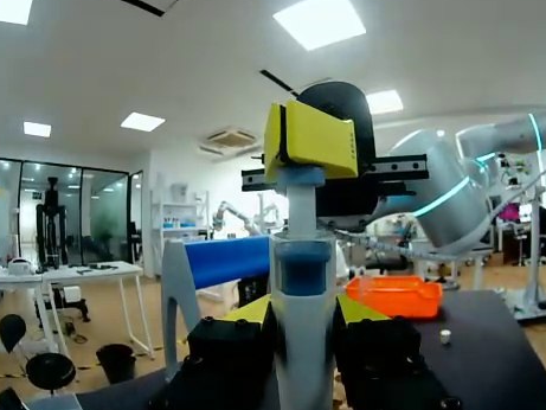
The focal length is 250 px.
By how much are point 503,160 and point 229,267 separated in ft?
8.48

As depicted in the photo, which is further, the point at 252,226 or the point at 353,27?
the point at 252,226

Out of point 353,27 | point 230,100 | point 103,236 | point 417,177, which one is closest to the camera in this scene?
point 417,177

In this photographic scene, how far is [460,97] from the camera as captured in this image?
2.54 m

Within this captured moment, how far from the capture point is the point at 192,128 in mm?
3899

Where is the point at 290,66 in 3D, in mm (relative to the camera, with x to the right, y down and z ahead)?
(153, -1447, 2357)

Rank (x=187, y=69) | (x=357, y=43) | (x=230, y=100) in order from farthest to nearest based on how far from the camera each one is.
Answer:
(x=230, y=100)
(x=187, y=69)
(x=357, y=43)

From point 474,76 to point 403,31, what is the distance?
129.2 centimetres

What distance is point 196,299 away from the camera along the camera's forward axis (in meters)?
0.30

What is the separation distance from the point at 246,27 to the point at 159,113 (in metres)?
2.05

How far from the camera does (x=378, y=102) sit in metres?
3.02

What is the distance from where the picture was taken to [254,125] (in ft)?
12.91

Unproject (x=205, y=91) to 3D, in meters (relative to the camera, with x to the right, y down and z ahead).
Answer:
(-0.857, -1.373, 2.794)

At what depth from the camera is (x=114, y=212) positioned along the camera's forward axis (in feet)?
16.65

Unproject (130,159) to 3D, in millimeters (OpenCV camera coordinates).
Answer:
(-3443, -1068, 5296)

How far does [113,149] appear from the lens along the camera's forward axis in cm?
448.1

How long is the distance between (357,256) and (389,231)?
81.7cm

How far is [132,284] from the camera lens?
12.503 ft

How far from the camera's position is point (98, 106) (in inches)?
104.93

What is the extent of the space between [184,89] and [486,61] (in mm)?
3510

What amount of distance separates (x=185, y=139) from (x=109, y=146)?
68.38 inches

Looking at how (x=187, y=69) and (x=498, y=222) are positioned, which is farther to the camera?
(x=498, y=222)
